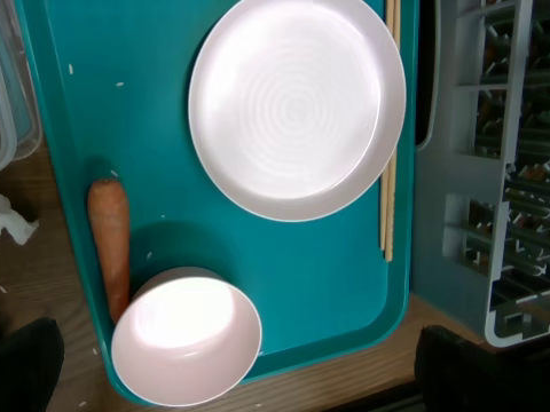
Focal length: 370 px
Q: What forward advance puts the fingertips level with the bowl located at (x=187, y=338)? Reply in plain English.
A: The along-axis distance from the fingertips to the bowl located at (x=187, y=338) works out to 0.18 m.
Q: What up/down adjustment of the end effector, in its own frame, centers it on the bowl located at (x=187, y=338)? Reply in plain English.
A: The up/down move of the end effector in its own frame that lines it up with the bowl located at (x=187, y=338) is 0.18 m down.
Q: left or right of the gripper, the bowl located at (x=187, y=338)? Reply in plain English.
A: For alignment with the bowl located at (x=187, y=338), the direction of travel is left.
